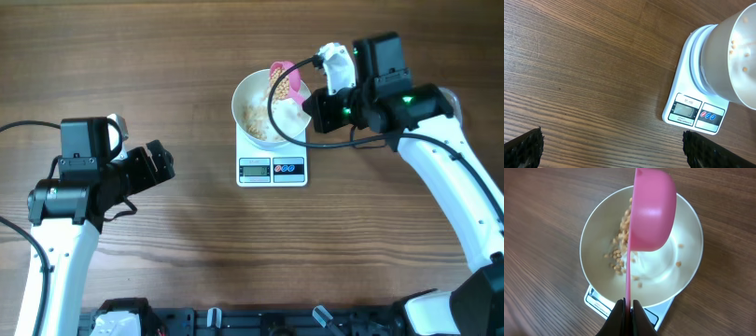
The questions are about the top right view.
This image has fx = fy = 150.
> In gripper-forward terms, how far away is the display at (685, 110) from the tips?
Roughly 6.7 in.
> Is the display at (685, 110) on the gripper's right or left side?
Right!
